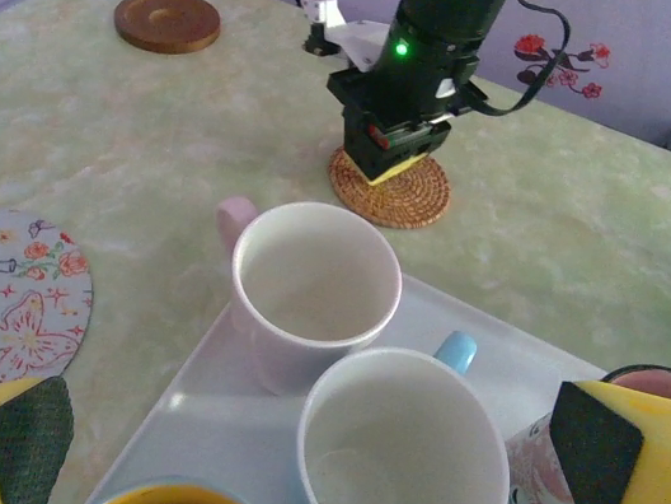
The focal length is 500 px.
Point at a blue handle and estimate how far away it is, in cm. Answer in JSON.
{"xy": [458, 351], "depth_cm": 23.1}
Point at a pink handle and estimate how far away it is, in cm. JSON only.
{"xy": [237, 211], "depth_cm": 26.7}
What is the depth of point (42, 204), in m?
0.364
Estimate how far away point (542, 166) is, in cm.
48.2
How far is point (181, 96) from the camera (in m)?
0.466
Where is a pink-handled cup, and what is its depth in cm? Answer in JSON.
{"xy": [317, 271], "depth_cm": 29.2}
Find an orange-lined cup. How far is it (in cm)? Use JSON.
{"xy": [174, 498], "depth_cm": 16.4}
